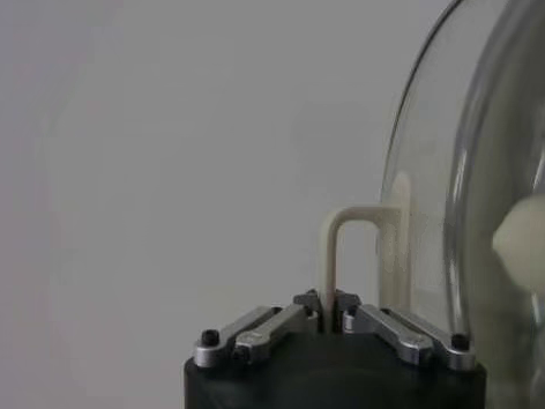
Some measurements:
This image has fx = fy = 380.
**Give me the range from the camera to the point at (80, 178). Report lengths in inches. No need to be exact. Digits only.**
21

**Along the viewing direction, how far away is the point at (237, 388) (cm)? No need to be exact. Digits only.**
13

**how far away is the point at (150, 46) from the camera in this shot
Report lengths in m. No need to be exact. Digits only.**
0.52

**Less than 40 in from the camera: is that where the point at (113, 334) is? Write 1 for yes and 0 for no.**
1

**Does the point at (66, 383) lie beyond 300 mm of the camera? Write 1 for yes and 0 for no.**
1

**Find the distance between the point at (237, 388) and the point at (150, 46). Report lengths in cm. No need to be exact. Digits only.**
50

